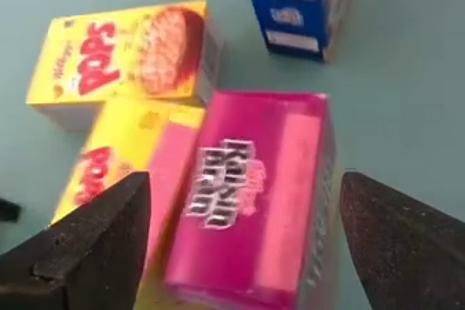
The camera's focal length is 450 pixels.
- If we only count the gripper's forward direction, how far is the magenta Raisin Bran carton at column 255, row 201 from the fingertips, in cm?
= 2.3
